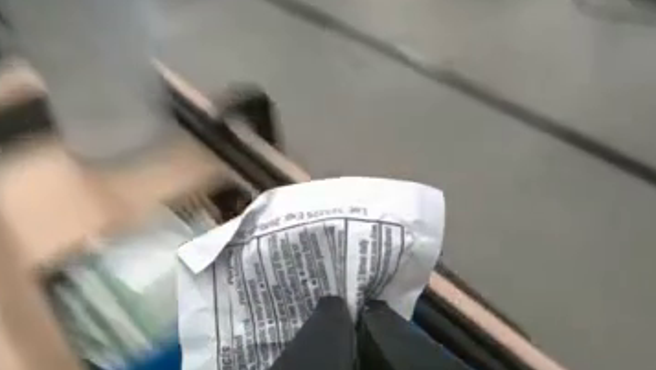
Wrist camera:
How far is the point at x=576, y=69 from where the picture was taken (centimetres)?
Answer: ~237.3 centimetres.
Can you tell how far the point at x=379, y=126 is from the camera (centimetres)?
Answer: ~214.0 centimetres.
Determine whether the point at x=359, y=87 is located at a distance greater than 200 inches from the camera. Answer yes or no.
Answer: No.
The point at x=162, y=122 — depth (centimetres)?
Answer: ~57.6 centimetres.
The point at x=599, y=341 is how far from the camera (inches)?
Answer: ~54.4 inches.
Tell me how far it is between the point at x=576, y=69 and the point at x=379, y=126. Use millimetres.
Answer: ~843 millimetres.
